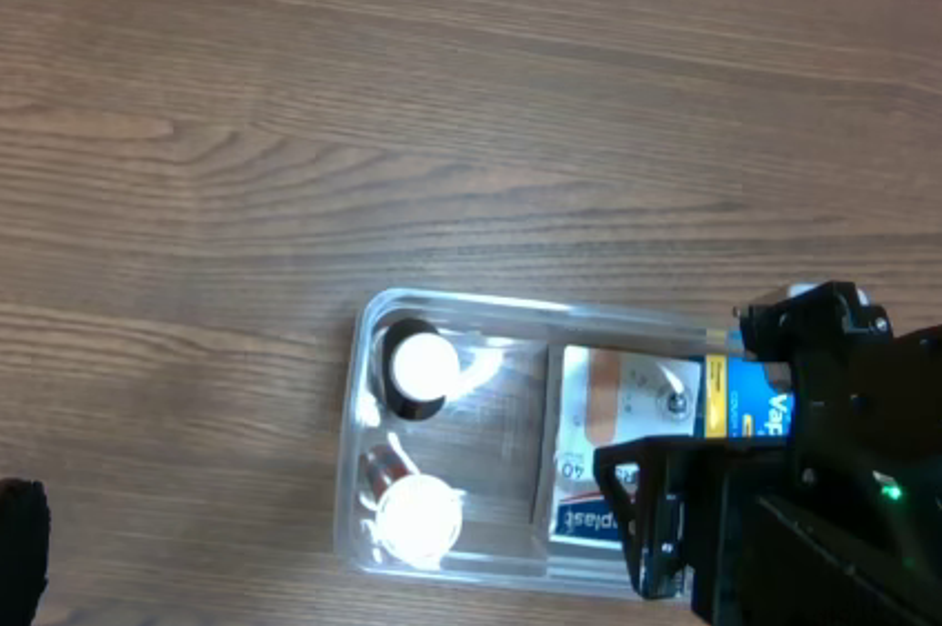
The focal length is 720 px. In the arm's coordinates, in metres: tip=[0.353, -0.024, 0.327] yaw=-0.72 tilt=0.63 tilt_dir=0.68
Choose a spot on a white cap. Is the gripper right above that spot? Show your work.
White cap: at (423, 356)
Where the gripper would land: (313, 417)
Error right in the picture ≈ 0.045 m
Error up in the picture ≈ 0.031 m
Picture right, in the arm's axes = (cos(yaw), sin(yaw)) = (cos(-0.72), sin(-0.72)) = (0.752, -0.659)
Picture up, in the arm's axes = (-sin(yaw), cos(yaw)) = (0.659, 0.752)
Move = error right × picture right + error up × picture up = 0.045 × (0.752, -0.659) + 0.031 × (0.659, 0.752) = (0.054, -0.006) m
Target = tip + move = (0.353, -0.024) + (0.054, -0.006) = (0.407, -0.030) m
Distance to move = √(0.054² + (-0.006)²) = 0.054 m
Lined up (within 0.02 m)? 0.054 ≥ 0.02, so no
